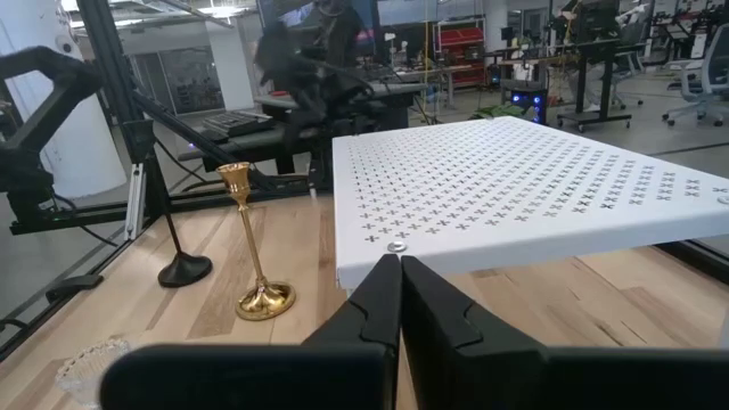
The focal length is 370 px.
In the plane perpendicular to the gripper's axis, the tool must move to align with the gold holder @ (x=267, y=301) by 12.2 centimetres to the left and 18.7 centimetres down.
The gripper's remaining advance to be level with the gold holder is 25.3 centimetres.
